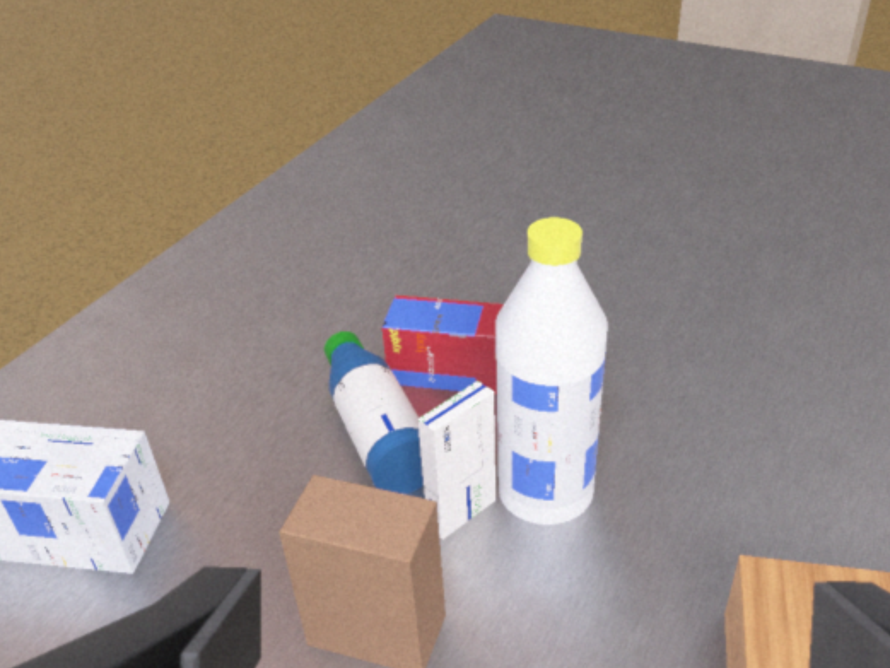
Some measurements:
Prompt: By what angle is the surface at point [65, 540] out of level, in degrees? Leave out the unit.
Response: 90

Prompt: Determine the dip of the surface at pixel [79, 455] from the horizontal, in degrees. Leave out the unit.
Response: 0

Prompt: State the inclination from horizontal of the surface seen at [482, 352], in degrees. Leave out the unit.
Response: 90

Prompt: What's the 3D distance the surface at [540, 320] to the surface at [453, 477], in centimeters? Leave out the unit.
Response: 12.7

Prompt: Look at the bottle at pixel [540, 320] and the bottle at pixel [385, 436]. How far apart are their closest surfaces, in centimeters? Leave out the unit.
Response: 4.1

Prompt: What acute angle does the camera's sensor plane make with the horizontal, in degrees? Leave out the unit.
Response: 52

